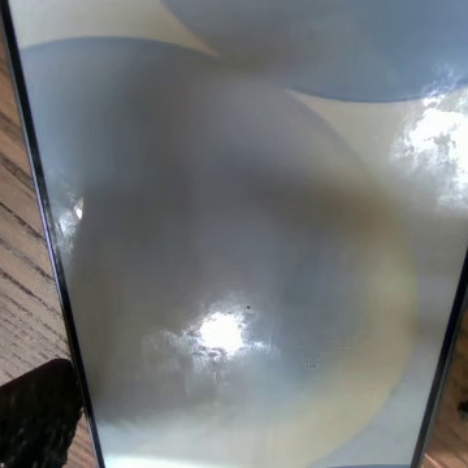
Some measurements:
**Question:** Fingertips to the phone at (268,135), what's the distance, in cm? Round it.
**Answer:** 6

